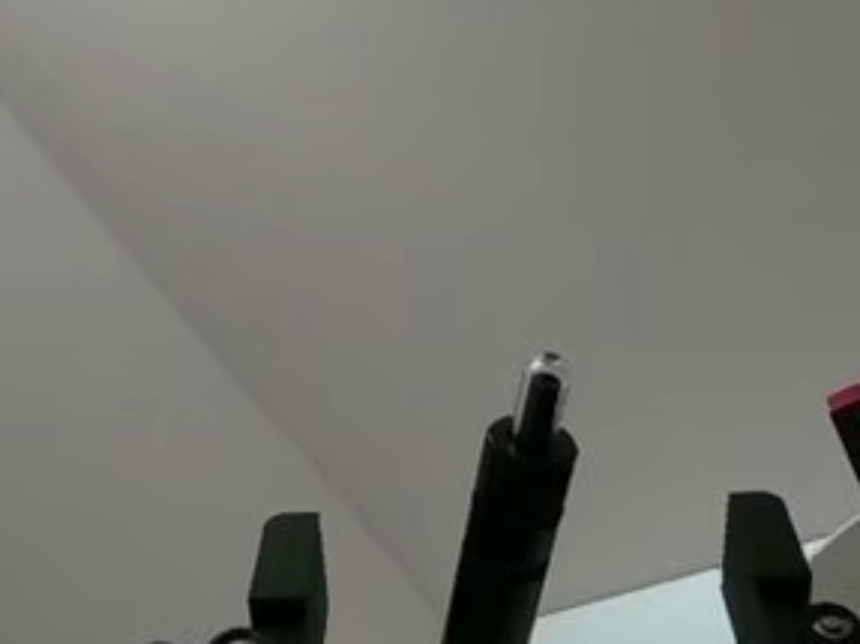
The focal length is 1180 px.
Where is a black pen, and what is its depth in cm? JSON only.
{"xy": [531, 453], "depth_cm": 15.6}
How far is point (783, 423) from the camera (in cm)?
62.5
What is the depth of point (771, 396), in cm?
62.2
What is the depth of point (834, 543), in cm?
35.3
